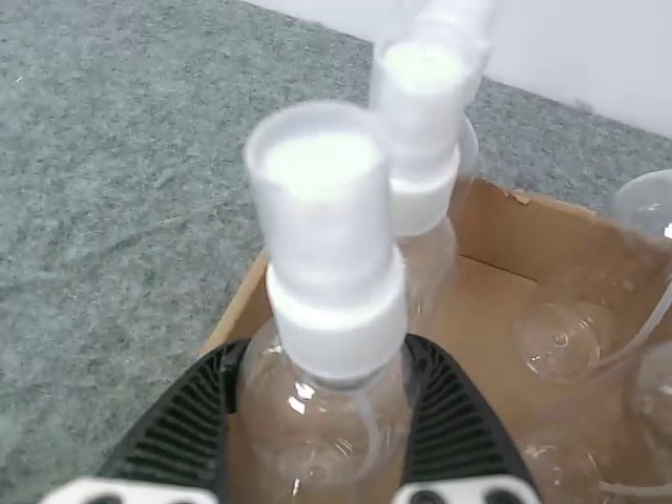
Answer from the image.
the spot at [274, 348]-the spot at [75, 188] closer to camera ... the spot at [274, 348]
the spot at [189, 200] camera distance ... 10 inches
range delta the spot at [488, 159] minus the spot at [203, 327] ... 3 inches
camera-to-spot at [498, 153] distance ... 12 inches
3D dist the spot at [488, 159] to the spot at [625, 158] ... 4 inches
the spot at [625, 158] observed depth ... 12 inches
Euclidean distance the spot at [189, 200] to the spot at [274, 348] ... 7 inches
